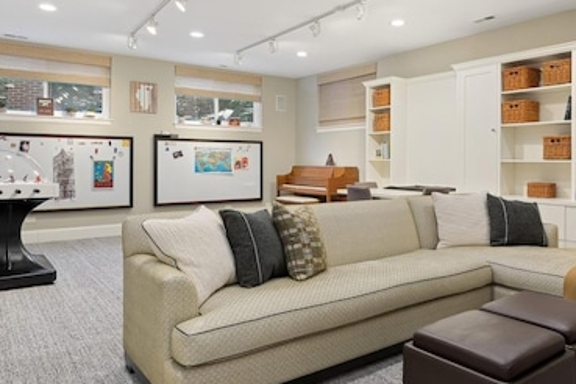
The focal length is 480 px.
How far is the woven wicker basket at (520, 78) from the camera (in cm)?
477.0
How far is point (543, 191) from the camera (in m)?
4.686
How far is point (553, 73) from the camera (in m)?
4.512
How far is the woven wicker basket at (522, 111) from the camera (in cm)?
480.5
